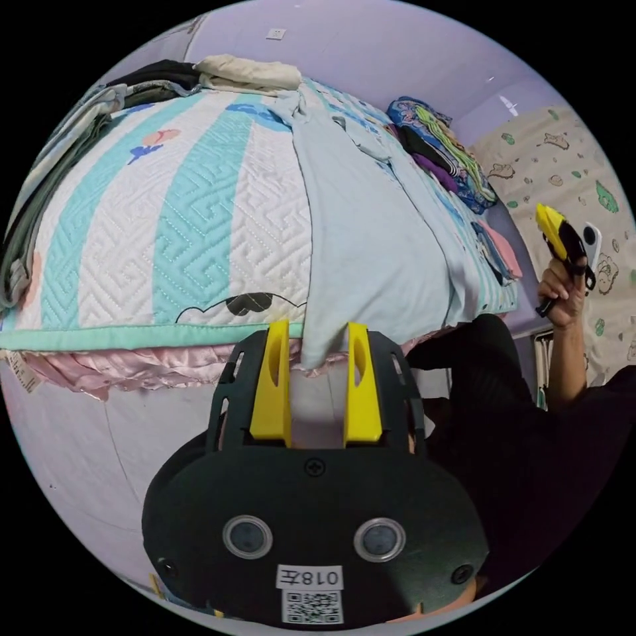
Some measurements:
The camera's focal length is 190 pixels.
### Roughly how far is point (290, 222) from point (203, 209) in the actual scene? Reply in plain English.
The distance separating point (290, 222) and point (203, 209) is roughly 10.1 cm.

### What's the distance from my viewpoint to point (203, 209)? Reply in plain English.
The depth at point (203, 209) is 15.4 cm.

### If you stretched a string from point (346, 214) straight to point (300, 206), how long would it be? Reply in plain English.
From point (346, 214) to point (300, 206) it is 7.3 cm.

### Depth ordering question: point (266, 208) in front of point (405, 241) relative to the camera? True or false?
True.

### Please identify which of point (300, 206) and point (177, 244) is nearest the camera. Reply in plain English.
Of point (300, 206) and point (177, 244), the lower depth value goes to point (177, 244).

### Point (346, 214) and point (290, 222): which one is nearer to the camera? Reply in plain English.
When point (346, 214) and point (290, 222) are compared by distance to the camera, the closer is point (290, 222).

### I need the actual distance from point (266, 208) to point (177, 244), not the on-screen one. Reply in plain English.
A straight line from point (266, 208) to point (177, 244) would be 11.0 cm long.

